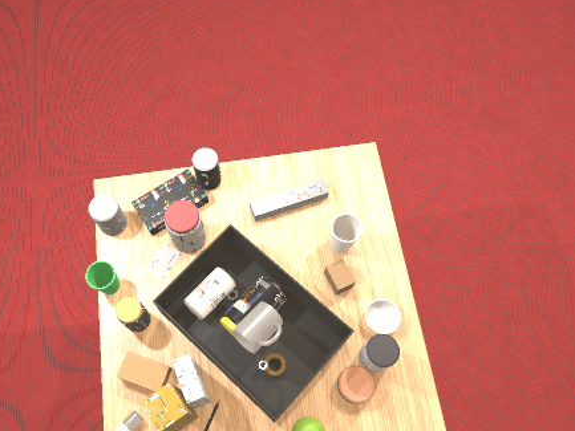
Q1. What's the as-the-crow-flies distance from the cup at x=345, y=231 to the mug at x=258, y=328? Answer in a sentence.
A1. A straight line from the cup at x=345, y=231 to the mug at x=258, y=328 would be 1.2 ft long.

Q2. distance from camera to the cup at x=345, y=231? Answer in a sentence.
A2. Measured from the camera, the cup at x=345, y=231 is 4.7 ft away.

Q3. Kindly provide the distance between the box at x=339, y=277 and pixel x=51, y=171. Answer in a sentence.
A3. Measured point to point, the box at x=339, y=277 and pixel x=51, y=171 are 5.1 ft apart.

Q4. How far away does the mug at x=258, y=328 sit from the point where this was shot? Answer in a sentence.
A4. From the viewpoint of this photo, the mug at x=258, y=328 is 4.0 ft away.

